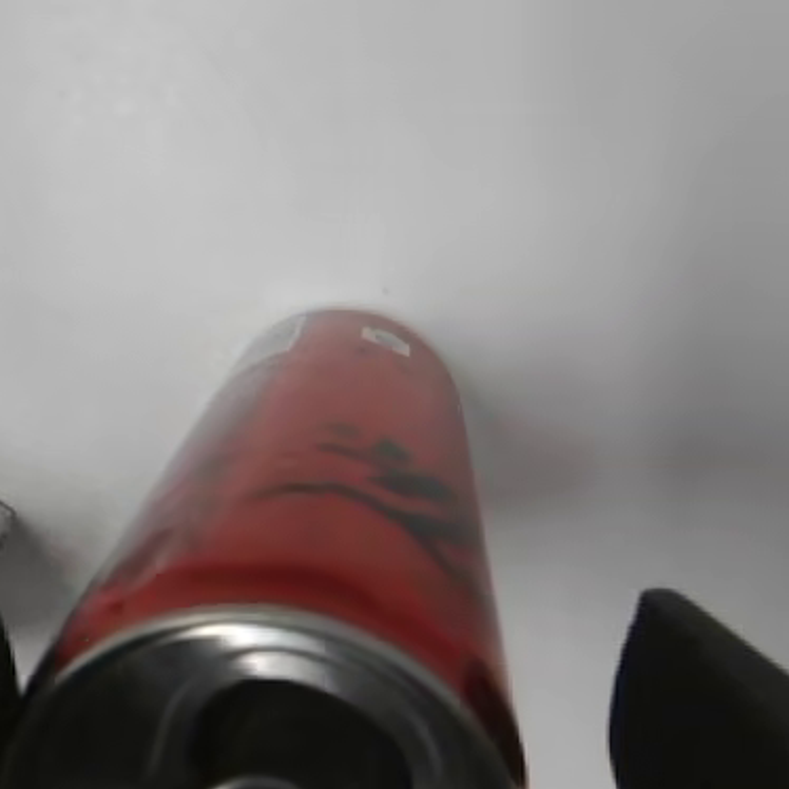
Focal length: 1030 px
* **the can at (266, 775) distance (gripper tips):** 2.3cm
